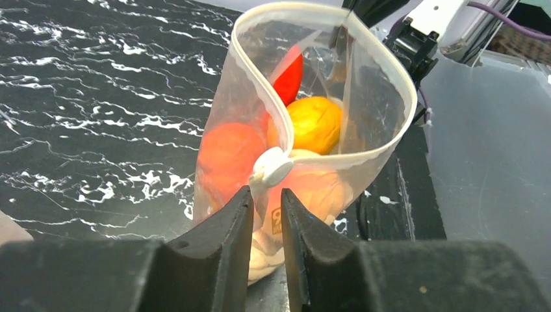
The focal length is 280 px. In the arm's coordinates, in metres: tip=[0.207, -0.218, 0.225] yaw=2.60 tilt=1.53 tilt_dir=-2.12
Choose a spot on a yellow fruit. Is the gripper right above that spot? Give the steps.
Yellow fruit: pixel (314, 113)
Going straight down, the gripper lands at: (266, 192)
Offset right in the image ≈ 0.052 m
Offset up in the image ≈ 0.117 m
Image right, in the arm's axes = (cos(yaw), sin(yaw)) = (cos(2.60), sin(2.60)) = (-0.857, 0.516)
Image up, in the arm's axes = (-sin(yaw), cos(yaw)) = (-0.516, -0.857)
Move = offset right × image right + offset up × image up = 0.052 × (-0.857, 0.516) + 0.117 × (-0.516, -0.857) = (-0.105, -0.073) m
Target = tip + move = (0.207, -0.218) + (-0.105, -0.073) = (0.102, -0.291) m
Distance to move = √((-0.105)² + (-0.073)²) = 0.128 m
Lined up (within 0.02 m)? 0.128 ≥ 0.02, so no
